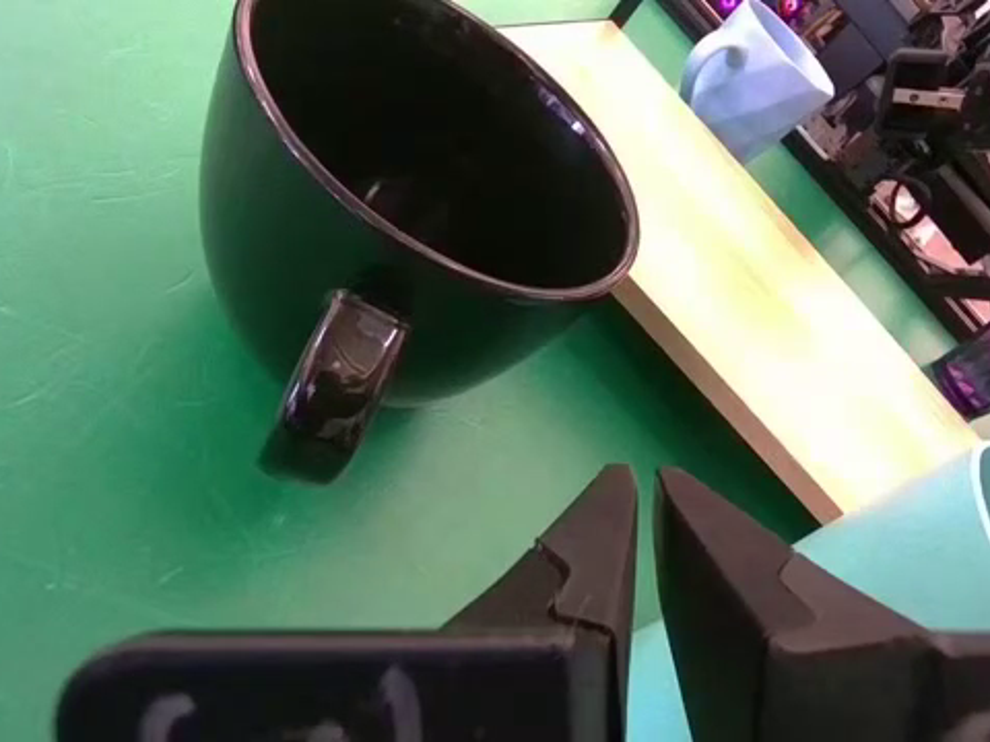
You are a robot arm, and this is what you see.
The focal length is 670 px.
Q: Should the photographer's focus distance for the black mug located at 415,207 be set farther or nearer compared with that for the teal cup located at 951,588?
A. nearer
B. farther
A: B.
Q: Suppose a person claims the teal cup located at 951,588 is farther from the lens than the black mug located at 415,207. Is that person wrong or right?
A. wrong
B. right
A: A.
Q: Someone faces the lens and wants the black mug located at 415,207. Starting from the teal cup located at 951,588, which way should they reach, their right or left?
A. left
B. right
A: B.
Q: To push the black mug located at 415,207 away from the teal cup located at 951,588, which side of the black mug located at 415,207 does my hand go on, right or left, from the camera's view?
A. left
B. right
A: B.
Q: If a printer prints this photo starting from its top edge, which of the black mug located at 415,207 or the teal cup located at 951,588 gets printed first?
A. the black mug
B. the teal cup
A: A.
